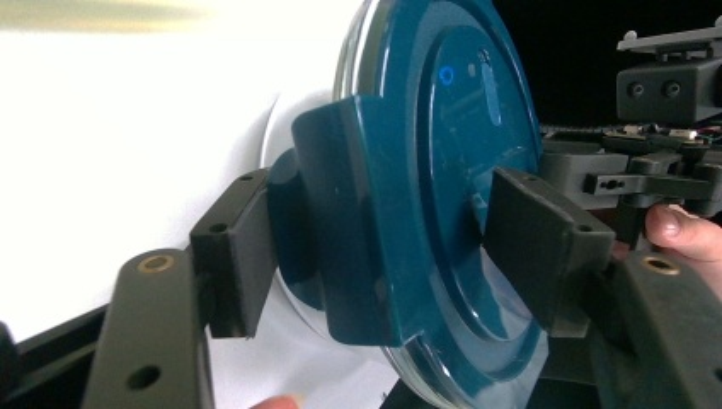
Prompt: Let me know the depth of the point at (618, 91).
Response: 0.22 m

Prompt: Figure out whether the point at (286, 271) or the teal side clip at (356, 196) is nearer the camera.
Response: The teal side clip at (356, 196)

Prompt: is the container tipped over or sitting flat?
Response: it looks tipped up on its side in the photo.

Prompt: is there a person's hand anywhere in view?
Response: yes, part of a hand shows at the right edge.

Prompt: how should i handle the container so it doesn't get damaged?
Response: grip it firmly but gently, and don't drop it.

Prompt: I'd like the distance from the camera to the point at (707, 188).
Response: 0.15 m

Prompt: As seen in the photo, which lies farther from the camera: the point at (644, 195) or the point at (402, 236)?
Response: The point at (644, 195)

